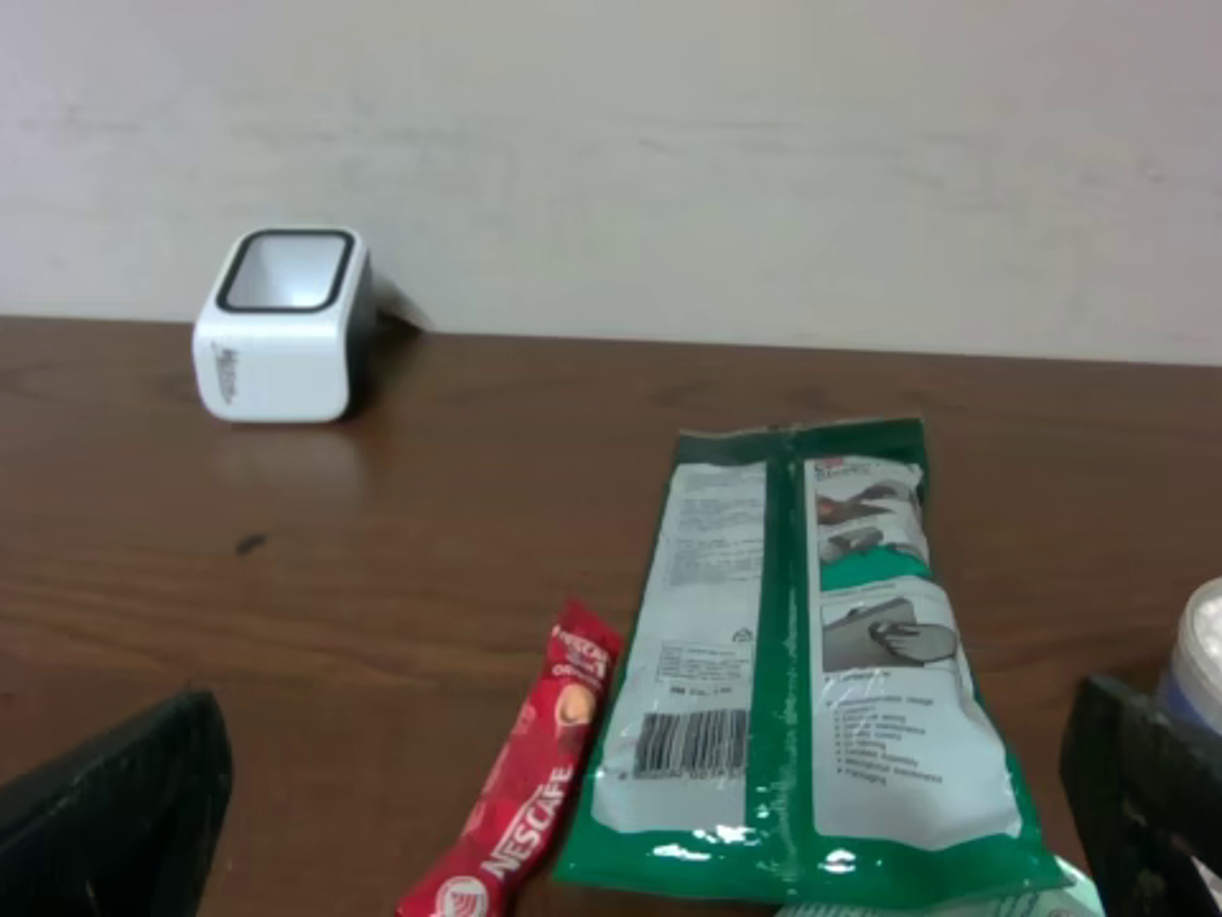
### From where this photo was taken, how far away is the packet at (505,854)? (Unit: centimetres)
That's 25.0 cm.

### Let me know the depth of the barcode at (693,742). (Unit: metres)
It's 0.271 m away.

